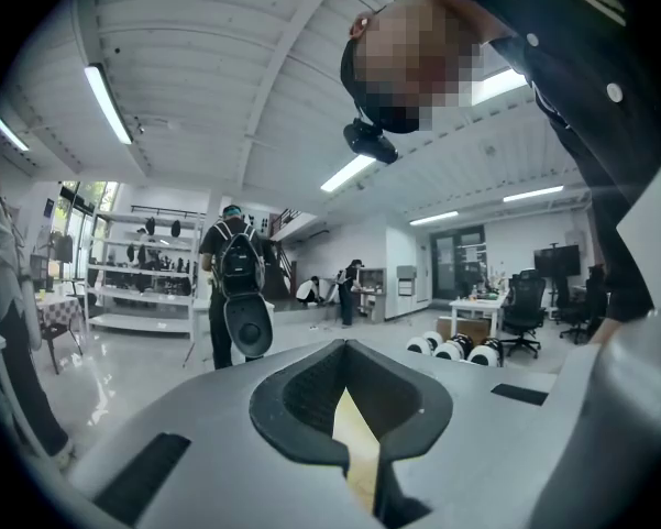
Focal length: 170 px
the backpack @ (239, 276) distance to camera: 115.5 centimeters
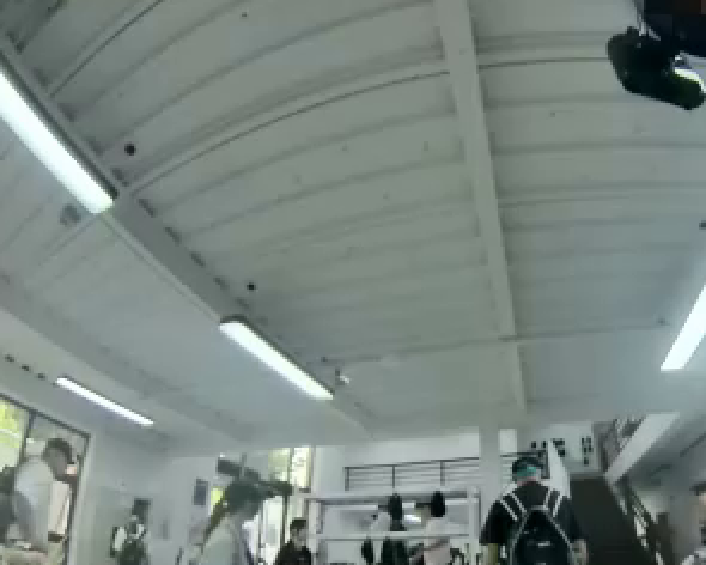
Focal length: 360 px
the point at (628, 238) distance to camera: 177.9 centimeters
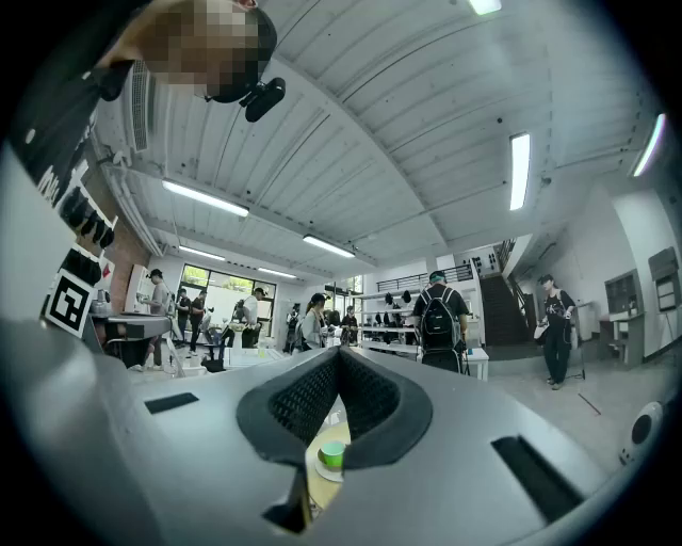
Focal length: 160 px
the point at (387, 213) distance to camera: 248.3 centimeters
